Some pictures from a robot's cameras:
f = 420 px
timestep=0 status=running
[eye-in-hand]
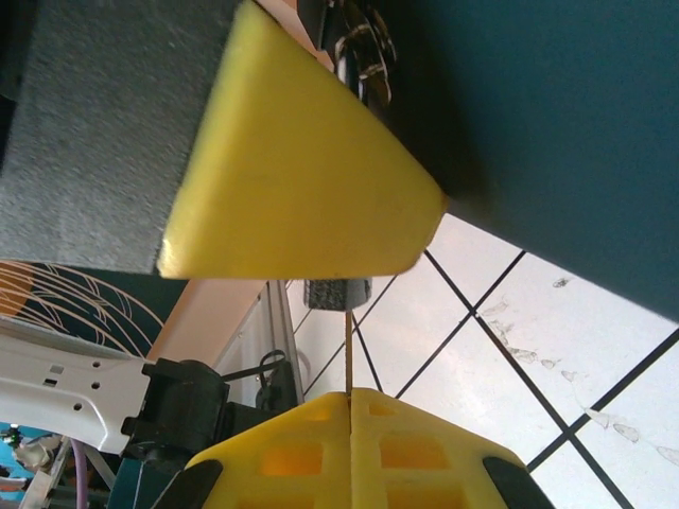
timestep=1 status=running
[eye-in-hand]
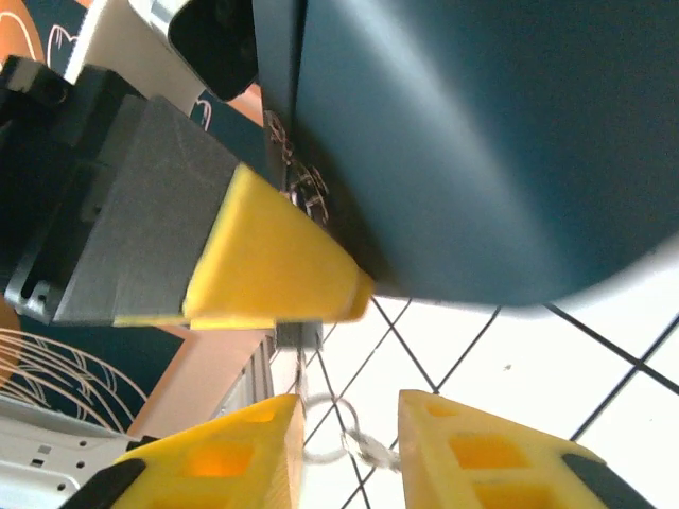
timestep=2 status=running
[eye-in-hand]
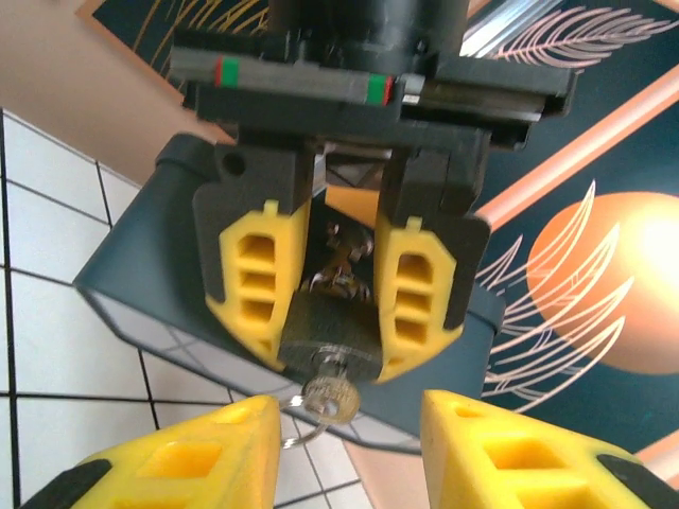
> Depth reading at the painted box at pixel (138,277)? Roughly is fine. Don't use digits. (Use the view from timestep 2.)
fifteen centimetres
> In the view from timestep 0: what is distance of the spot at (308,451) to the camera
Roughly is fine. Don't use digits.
seven centimetres
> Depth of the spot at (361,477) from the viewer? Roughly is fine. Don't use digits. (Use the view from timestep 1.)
thirty-four centimetres
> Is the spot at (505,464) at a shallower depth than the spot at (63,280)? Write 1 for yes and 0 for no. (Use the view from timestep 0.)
1
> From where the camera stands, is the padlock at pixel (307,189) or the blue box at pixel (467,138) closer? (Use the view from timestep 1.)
the blue box
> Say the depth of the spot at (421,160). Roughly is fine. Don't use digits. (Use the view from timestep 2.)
ten centimetres
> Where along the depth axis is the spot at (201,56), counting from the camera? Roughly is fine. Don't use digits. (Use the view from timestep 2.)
ten centimetres
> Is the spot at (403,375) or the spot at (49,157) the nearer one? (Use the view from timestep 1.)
the spot at (49,157)
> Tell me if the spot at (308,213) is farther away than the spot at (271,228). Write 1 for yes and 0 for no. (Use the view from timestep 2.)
1
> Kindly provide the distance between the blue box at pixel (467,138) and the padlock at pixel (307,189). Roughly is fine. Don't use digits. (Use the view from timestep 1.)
seven centimetres
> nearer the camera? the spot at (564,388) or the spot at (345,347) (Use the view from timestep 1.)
the spot at (564,388)
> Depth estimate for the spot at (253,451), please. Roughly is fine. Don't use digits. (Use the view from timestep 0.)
seven centimetres
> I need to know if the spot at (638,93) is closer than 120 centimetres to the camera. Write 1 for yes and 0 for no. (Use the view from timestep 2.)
1
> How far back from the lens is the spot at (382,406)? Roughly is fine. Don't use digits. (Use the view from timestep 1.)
thirty-six centimetres
